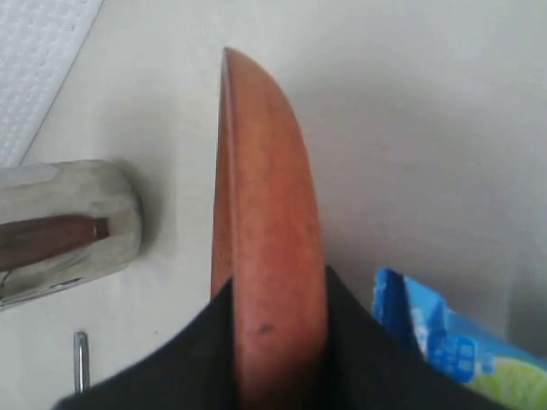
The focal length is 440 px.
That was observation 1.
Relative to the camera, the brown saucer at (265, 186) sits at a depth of 80 millimetres.
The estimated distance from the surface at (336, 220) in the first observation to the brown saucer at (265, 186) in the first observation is 95 millimetres.
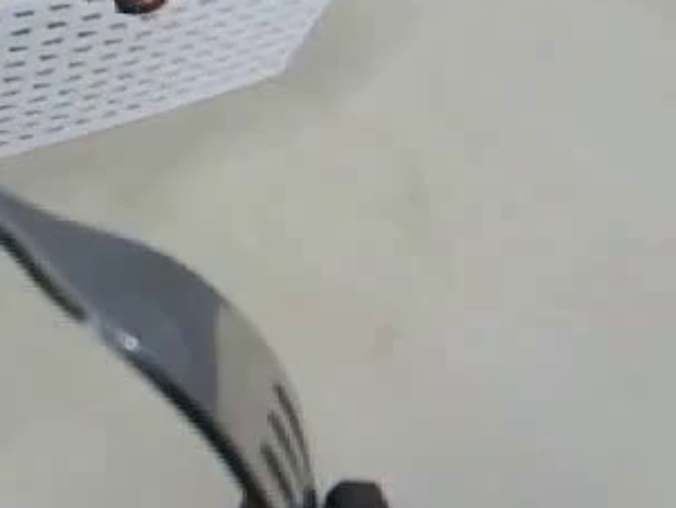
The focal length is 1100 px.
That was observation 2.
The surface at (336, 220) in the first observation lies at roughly 171 millimetres from the camera.
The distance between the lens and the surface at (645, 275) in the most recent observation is 425 millimetres.
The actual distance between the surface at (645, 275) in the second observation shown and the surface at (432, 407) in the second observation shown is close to 113 millimetres.
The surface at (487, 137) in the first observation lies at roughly 134 millimetres from the camera.
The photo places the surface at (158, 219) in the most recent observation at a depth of 362 millimetres.
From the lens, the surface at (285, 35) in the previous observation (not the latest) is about 169 millimetres away.
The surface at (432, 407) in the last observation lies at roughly 364 millimetres from the camera.
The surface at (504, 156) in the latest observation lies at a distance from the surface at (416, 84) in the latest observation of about 44 millimetres.
